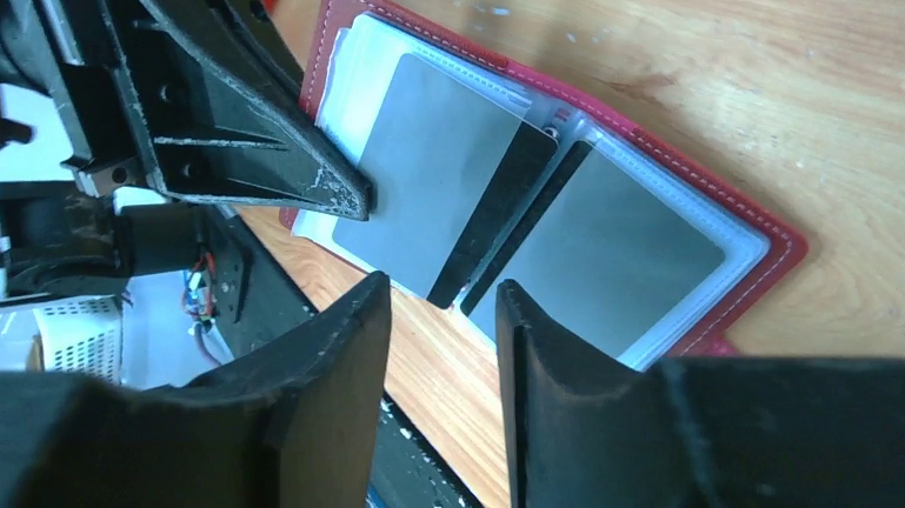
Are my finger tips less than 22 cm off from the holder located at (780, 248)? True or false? True.
